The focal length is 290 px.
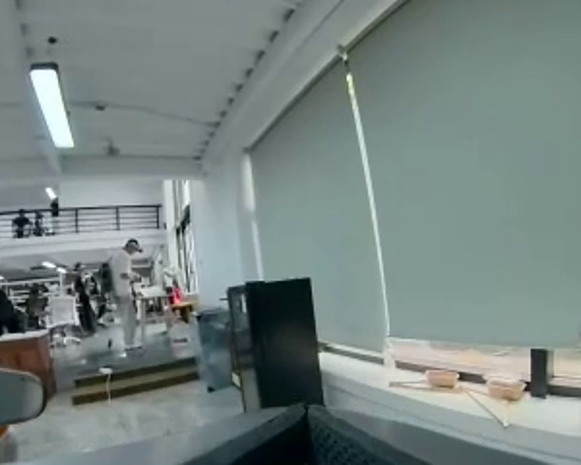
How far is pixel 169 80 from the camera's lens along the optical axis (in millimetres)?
2436

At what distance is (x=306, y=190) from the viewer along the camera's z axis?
2378 mm

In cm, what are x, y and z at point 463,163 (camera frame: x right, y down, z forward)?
(79.4, -33.5, 122.2)

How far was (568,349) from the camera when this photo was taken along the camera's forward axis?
79.2 centimetres

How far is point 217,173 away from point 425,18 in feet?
9.719

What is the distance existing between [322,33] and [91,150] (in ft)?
9.816

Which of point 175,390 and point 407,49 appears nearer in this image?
point 407,49

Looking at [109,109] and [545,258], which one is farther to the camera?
[109,109]

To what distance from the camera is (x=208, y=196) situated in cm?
417.3

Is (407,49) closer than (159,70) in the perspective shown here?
Yes

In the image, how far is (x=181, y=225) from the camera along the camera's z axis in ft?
17.438

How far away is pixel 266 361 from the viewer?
1.462m

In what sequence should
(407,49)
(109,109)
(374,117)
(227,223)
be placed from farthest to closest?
(227,223) > (109,109) > (374,117) > (407,49)

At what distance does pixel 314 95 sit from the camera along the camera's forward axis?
2235mm

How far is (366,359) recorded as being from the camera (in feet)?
6.299

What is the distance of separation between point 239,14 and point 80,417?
3558 millimetres

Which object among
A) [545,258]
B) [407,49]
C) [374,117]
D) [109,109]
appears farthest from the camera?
[109,109]

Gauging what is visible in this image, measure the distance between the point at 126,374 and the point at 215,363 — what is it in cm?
115.7

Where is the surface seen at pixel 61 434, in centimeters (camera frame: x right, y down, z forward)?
(-191.2, 157.4, 171.6)

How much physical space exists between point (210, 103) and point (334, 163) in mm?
1673

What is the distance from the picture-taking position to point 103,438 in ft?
5.607

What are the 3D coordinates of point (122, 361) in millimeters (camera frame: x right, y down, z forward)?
(-2204, 1617, 3318)

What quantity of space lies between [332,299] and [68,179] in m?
3.474
